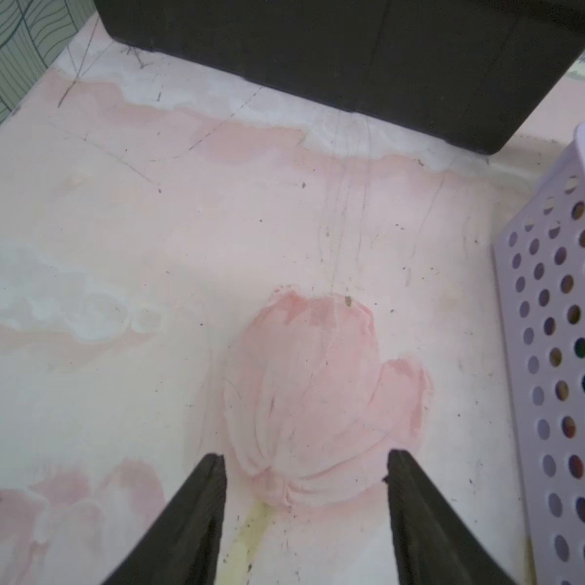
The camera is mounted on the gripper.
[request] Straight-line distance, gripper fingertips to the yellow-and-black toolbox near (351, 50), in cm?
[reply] 23.9 cm
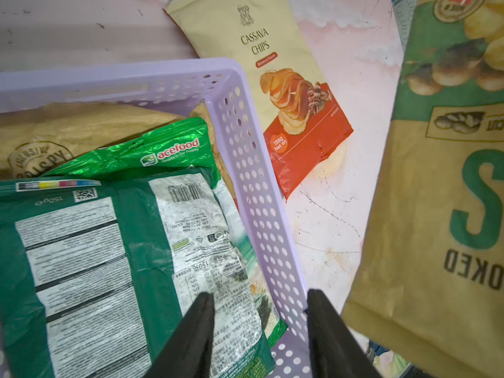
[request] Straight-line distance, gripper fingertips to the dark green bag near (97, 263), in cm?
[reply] 17.1 cm
